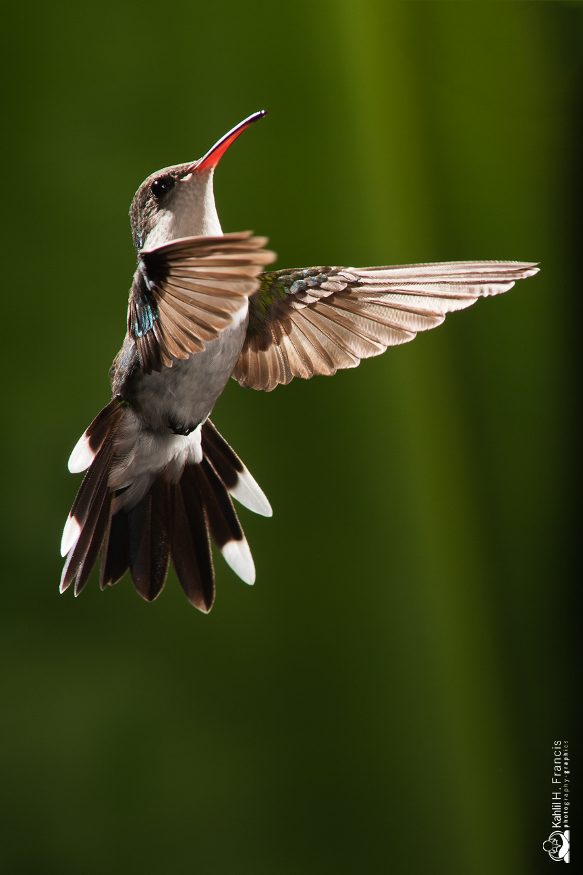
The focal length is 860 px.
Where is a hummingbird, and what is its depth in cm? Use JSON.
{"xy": [193, 366], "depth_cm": 15.3}
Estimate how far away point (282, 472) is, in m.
0.22
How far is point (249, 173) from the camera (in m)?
0.21
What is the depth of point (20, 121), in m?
0.20
